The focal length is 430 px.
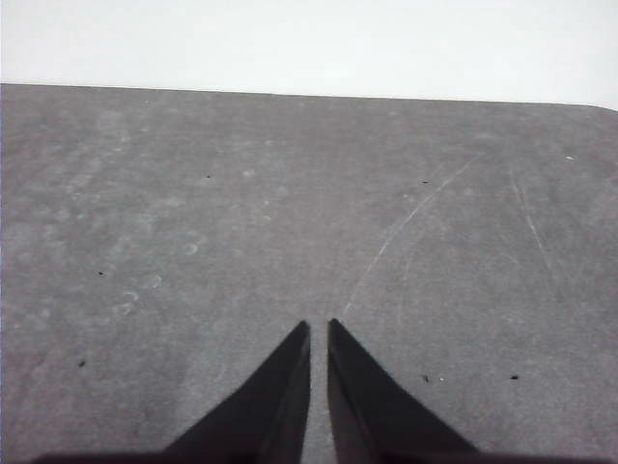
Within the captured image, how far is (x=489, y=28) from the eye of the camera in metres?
0.644

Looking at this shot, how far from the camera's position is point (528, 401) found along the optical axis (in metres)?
0.246

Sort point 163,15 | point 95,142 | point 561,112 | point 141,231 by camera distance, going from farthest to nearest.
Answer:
point 561,112
point 163,15
point 95,142
point 141,231

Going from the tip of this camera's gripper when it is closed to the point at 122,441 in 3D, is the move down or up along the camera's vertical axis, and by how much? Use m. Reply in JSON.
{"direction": "down", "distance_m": 0.073}

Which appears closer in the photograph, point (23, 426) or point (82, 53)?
point (23, 426)

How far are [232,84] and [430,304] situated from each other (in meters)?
0.512

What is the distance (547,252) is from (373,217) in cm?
14.9

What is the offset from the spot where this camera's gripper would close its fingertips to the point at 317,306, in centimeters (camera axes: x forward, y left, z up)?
(17.7, 0.1, -2.3)

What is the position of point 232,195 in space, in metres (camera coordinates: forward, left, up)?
(0.420, 0.082, 0.034)

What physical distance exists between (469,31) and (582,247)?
0.410m

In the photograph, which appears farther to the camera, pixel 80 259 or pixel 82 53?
pixel 82 53

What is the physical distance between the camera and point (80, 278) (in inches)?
12.22

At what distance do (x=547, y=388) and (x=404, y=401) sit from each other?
0.219 m

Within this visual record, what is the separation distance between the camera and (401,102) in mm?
694

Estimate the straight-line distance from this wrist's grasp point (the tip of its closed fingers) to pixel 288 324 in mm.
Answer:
166

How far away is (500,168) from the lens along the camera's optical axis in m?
0.504

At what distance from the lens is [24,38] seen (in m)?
0.634

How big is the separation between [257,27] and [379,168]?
0.311 m

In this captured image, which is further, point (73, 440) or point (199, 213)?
point (199, 213)

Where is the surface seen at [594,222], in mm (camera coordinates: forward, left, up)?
(413, -262, 7)

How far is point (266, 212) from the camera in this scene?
400mm

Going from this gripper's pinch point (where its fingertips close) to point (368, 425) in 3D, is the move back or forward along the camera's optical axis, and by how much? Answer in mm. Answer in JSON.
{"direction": "back", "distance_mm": 51}

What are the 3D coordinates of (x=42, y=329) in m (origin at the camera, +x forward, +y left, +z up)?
(0.269, 0.169, -0.061)

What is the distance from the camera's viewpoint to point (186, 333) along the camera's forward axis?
27.3cm

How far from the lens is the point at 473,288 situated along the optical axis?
0.325m

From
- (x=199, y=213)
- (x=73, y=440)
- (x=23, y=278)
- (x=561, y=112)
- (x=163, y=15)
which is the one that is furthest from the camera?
(x=561, y=112)

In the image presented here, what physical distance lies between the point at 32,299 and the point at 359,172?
321 mm
